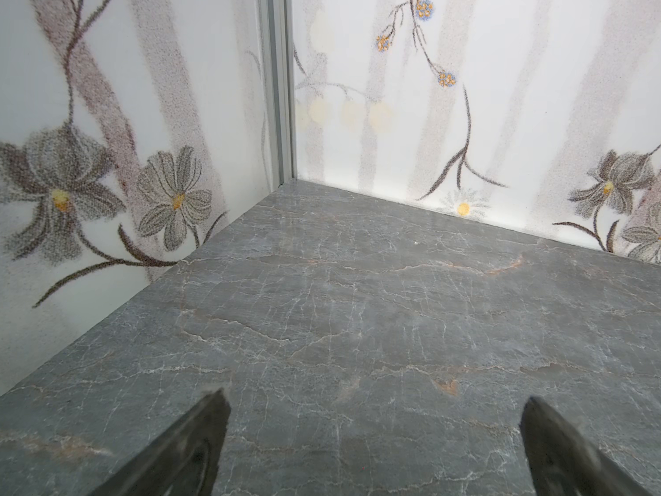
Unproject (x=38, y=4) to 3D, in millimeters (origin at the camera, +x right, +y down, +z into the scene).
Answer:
(-198, -157, 232)

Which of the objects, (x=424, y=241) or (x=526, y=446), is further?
(x=424, y=241)

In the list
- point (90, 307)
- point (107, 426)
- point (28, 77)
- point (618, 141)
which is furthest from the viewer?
point (618, 141)

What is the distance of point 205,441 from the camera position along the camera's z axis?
90 millimetres

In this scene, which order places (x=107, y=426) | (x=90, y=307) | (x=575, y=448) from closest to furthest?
(x=575, y=448) → (x=107, y=426) → (x=90, y=307)

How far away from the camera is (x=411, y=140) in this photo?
1.458 ft

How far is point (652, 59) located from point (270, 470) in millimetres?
542

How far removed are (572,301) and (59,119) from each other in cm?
49.1

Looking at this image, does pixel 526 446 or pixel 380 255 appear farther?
pixel 380 255

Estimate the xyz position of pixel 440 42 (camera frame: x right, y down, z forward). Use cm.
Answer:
(14.8, -25.8, 37.1)

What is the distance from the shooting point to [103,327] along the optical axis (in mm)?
267

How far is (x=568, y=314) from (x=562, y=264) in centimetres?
9.3

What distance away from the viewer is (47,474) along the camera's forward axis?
19.0 centimetres

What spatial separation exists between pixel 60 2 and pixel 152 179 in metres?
0.14

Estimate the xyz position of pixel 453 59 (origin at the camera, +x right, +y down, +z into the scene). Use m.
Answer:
(0.169, -0.239, 0.374)

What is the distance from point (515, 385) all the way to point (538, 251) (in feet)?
0.71

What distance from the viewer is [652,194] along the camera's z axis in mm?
347

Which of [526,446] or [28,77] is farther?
[28,77]

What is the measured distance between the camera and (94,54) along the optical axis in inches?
10.52

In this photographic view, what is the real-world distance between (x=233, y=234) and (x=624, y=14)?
1.689 feet

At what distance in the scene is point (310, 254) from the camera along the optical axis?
34.7 cm

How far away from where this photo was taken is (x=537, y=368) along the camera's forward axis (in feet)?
0.75

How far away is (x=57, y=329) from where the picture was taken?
292mm
